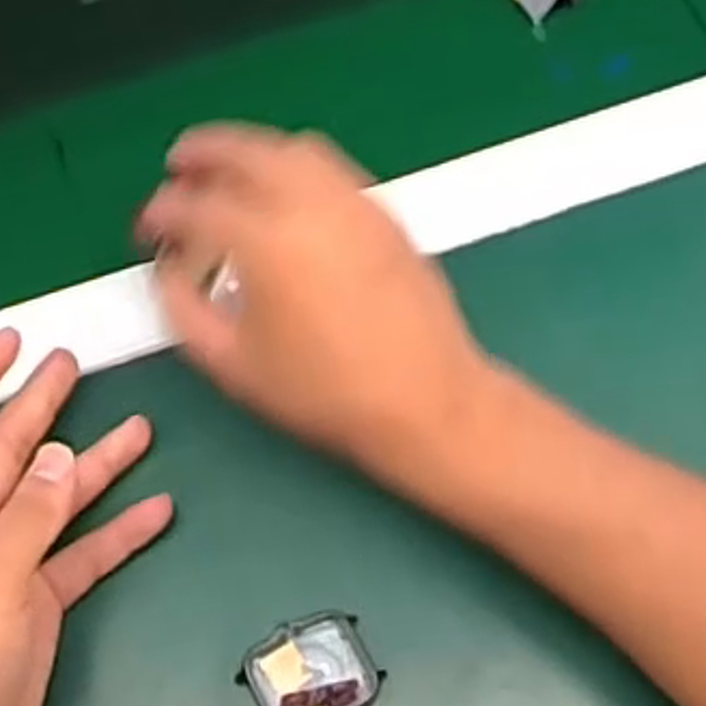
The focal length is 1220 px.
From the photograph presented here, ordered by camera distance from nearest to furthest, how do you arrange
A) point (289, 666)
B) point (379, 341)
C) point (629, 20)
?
point (379, 341)
point (289, 666)
point (629, 20)

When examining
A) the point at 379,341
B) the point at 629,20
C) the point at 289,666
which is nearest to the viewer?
the point at 379,341

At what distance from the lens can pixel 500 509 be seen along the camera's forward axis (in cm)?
40.8

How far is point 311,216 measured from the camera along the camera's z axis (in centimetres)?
41.1

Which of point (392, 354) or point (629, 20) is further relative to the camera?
point (629, 20)

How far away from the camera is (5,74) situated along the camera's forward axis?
121.4cm

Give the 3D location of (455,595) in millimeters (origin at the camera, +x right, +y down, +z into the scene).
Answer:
(38, 90, 456)

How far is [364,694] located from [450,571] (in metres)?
0.056

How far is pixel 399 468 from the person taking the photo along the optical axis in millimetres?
411

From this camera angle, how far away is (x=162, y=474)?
472 millimetres

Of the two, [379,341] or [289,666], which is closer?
[379,341]

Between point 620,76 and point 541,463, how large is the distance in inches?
9.56

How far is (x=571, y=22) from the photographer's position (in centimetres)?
58.0

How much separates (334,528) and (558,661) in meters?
0.095

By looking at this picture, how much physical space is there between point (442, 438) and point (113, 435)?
137 mm

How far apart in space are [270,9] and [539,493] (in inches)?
36.27

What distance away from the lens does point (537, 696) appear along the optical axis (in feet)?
1.449

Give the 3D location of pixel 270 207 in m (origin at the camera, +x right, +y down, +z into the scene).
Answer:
(-0.028, -0.049, 0.415)

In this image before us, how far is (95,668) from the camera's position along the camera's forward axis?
442 millimetres

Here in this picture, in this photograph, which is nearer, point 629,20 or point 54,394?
point 54,394

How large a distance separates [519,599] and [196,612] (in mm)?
120

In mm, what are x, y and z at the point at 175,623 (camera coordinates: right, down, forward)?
(-67, 102, 454)

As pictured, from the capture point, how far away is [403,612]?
1.494 feet
